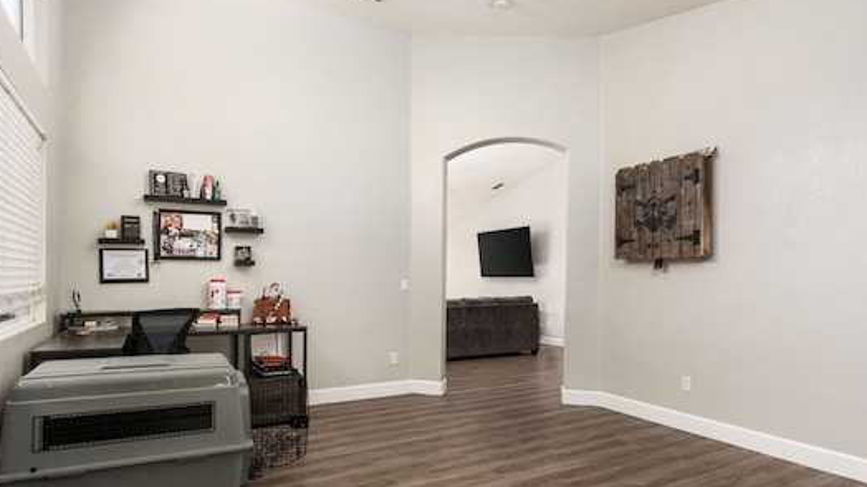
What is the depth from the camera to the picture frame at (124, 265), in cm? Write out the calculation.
Opposite edges: (99, 266), (149, 266)
Physical size parallel to the image plane ≈ 37.6 cm
Size in the image = 149 − 99 = 50 px
Focal length ≈ 530 px
Depth = focal length × physical size / size in the image = 530 × 37.6 / 50 = 398.6 cm
